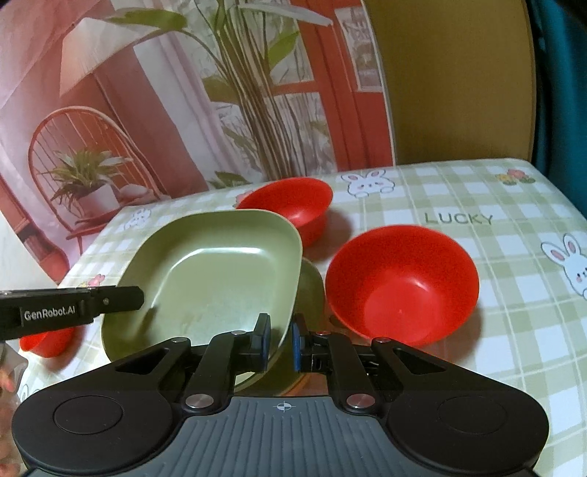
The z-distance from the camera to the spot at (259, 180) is 56 cm.
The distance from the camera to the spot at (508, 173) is 32 cm.
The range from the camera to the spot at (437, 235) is 21 cm.
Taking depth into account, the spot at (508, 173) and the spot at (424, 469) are 49 cm apart.
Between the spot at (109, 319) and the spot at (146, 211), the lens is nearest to the spot at (109, 319).
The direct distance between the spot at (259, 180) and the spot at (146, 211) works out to 26 cm.
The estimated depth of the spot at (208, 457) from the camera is 4 cm.
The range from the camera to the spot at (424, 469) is 3 cm.
